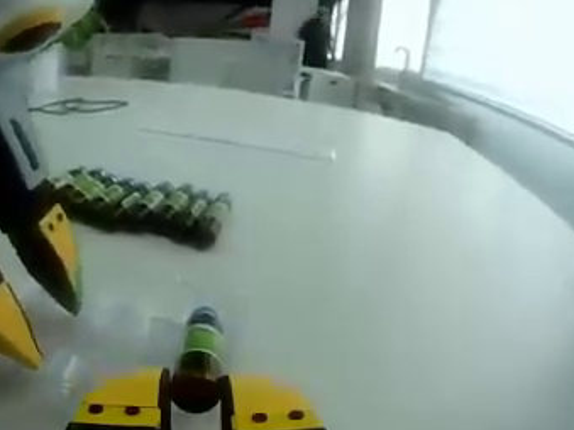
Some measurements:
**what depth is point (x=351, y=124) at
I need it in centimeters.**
84.1 cm

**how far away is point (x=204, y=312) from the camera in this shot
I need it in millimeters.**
166 mm

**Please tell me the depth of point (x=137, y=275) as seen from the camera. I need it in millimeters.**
208 mm

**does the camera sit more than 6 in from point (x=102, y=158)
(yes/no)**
yes

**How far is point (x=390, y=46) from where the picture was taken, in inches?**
124.8 in

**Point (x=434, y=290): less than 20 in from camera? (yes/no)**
yes

